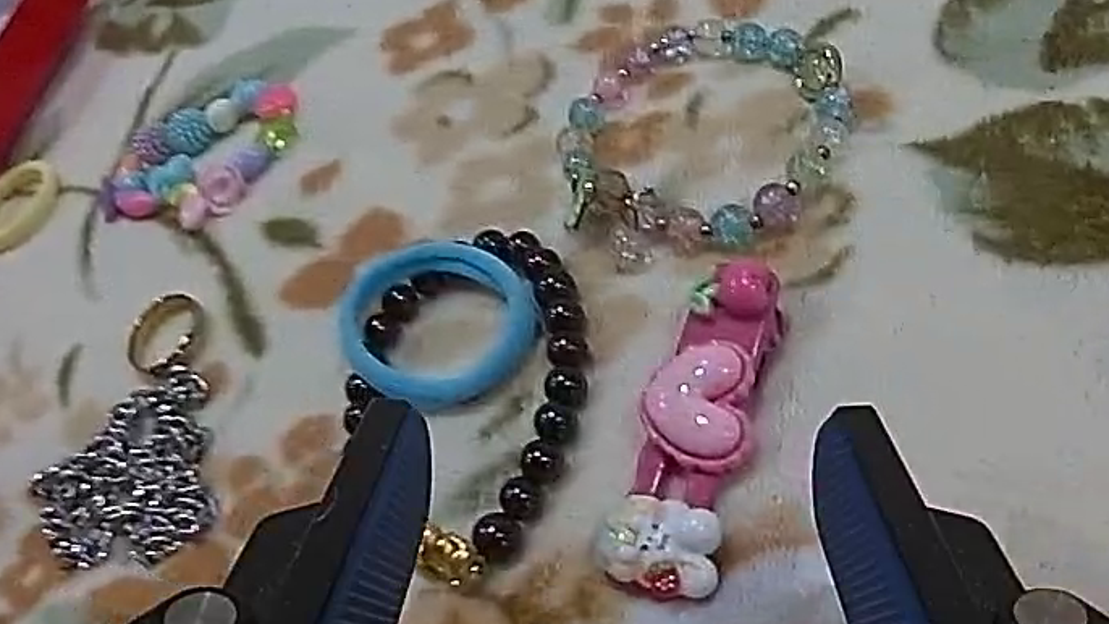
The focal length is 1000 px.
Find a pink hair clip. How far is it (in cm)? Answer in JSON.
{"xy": [658, 543], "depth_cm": 14.1}
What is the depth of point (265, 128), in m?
0.26
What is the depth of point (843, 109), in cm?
19.8
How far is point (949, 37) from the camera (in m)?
0.20
